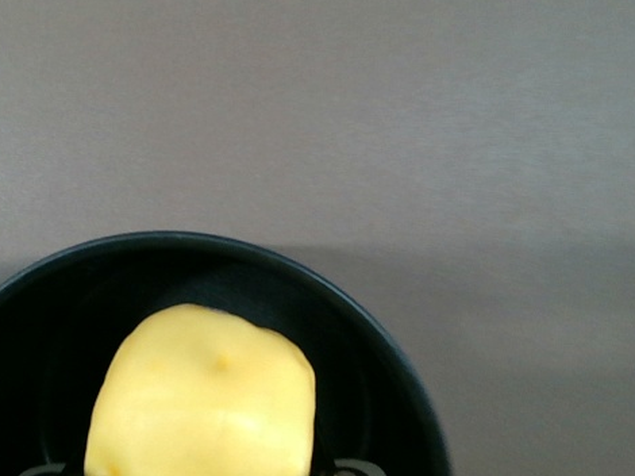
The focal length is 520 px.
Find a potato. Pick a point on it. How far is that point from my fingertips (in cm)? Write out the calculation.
Where the fingertips would meet: at (207, 433), depth: about 16.4 cm
Potato: at (200, 436), depth: about 11.7 cm
Ahead = object depth - fingertip depth = 11.7 - 16.4 = -4.7 cm
Right of the fingertips: about 0.1 cm
Down from the fingertips: about -1.7 cm
Straight-line distance = sqrt(ahead^2 + right^2 + down^2) = sqrt((-4.7)^2 + 0.1^2 + (-1.7)^2) = 5.0 cm
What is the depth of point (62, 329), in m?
0.23
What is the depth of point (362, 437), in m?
0.22
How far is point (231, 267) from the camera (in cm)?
23.2
